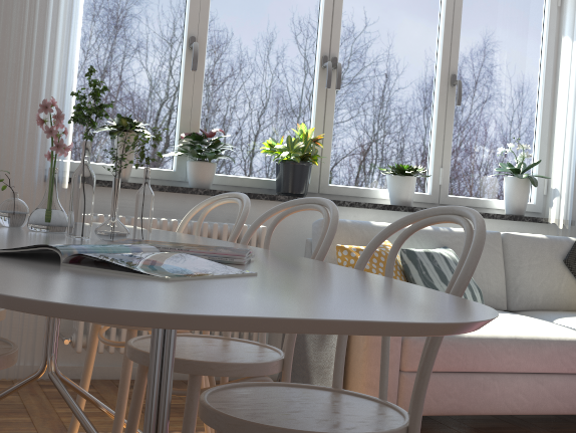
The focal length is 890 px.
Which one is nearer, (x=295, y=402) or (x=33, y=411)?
(x=295, y=402)

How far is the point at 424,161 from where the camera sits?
5150mm

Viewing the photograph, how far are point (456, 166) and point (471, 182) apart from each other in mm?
139

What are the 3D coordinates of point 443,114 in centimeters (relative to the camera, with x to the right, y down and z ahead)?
(88, -59, 514)

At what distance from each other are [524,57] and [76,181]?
3.91 m

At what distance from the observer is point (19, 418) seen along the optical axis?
132 inches

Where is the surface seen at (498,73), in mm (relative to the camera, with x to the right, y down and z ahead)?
(1239, -844, 5324)

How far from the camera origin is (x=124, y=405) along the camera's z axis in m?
2.64

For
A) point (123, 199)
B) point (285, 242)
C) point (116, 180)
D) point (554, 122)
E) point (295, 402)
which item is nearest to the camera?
point (295, 402)

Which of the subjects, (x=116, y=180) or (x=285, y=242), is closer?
(x=116, y=180)

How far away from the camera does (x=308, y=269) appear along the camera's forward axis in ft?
5.67

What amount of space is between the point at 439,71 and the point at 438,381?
2151 millimetres

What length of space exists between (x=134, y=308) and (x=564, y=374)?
3.26 metres

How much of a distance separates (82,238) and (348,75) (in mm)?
3068

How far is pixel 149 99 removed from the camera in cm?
448

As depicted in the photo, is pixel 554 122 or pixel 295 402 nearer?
pixel 295 402

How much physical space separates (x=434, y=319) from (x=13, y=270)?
1.87 ft

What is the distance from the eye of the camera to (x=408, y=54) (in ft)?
16.7

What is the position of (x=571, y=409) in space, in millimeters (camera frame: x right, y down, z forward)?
(1182, 804, 3857)

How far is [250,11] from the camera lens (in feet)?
15.4

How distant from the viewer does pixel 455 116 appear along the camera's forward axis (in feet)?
17.1

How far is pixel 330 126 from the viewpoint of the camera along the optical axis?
191 inches

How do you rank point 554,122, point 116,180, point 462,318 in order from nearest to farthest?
point 462,318 < point 116,180 < point 554,122
